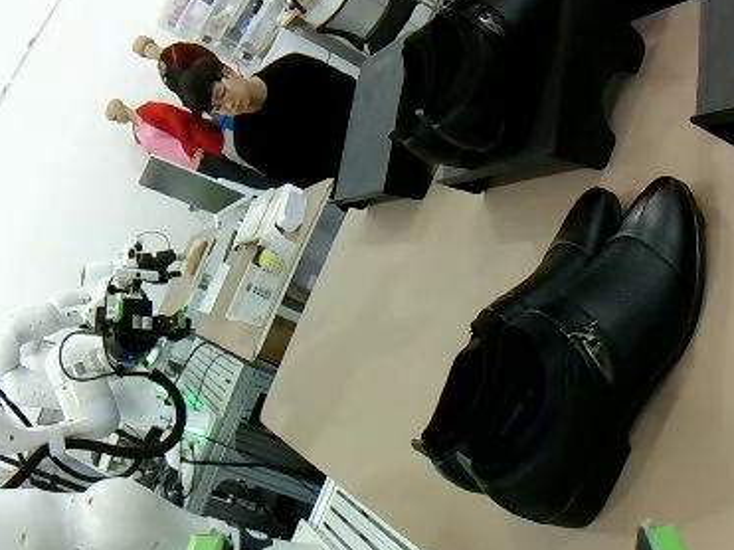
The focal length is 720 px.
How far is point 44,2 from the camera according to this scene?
4771 mm

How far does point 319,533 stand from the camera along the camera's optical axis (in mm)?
1133

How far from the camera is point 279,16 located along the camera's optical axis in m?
5.373

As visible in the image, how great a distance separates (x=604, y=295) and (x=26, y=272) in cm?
516.9

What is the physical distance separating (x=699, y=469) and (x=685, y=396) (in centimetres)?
5.6

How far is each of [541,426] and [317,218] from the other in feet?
6.132

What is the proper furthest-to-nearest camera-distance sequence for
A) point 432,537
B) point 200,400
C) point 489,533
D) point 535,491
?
point 200,400 → point 432,537 → point 489,533 → point 535,491

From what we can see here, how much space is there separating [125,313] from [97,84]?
451.8cm

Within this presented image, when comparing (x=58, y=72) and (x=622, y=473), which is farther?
(x=58, y=72)

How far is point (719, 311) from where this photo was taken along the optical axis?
1.459 ft

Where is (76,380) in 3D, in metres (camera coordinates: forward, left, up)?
(1.141, 0.496, -0.170)

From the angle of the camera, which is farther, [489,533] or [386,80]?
[386,80]

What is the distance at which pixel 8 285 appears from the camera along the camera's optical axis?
4.837 metres

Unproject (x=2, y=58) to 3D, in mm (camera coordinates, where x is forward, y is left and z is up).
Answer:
(4691, 2689, 1649)

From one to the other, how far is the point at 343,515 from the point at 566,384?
74.9 centimetres

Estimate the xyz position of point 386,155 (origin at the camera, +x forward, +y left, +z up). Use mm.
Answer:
(995, -26, 168)

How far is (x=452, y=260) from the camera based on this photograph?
0.843 m

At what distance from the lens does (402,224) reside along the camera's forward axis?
103.2 centimetres

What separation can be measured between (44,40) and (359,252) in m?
4.706

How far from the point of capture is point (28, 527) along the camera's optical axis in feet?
2.822

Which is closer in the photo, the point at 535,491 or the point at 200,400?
the point at 535,491

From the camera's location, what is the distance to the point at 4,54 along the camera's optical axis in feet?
15.406

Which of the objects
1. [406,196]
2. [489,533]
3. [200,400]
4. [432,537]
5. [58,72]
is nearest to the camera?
[489,533]
